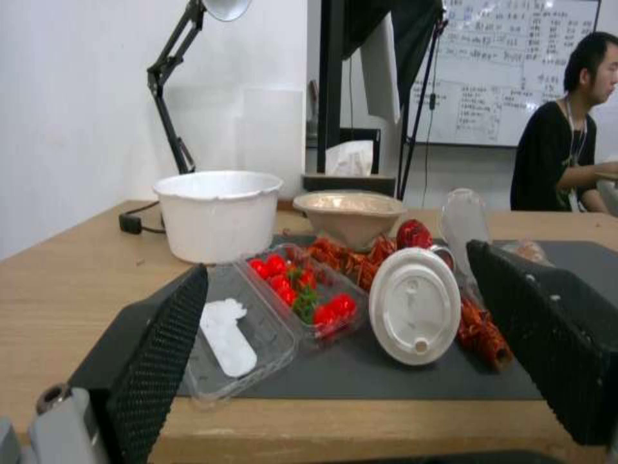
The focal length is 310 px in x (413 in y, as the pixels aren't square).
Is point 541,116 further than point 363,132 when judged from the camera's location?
No

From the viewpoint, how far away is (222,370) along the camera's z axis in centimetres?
28.9

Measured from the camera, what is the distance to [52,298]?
0.394m

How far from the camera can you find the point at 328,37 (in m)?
0.973

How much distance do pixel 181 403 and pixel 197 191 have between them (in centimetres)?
42.4

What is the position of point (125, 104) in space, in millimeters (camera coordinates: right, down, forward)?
(-480, -257, 789)

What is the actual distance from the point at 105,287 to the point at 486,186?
3220 millimetres

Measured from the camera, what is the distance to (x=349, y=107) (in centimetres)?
266.0

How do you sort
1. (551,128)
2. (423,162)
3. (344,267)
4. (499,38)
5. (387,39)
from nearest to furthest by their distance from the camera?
(344,267) < (387,39) < (551,128) < (499,38) < (423,162)

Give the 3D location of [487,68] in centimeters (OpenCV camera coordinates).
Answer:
(138.3, -100.6, 245.2)

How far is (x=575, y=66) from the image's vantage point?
163.4 centimetres

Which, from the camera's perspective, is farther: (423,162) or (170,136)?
(423,162)

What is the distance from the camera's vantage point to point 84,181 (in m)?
0.828

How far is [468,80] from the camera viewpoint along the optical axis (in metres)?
2.463

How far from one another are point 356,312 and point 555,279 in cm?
26.6

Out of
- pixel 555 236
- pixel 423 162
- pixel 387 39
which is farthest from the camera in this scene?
pixel 423 162

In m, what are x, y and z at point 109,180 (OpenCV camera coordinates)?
(-0.546, -0.117, 0.830)

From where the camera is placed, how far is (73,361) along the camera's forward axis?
0.298 meters

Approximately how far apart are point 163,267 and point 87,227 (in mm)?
282

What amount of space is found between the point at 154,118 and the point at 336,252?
1.938ft

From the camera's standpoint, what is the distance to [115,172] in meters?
0.826

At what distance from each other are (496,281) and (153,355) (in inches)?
4.06
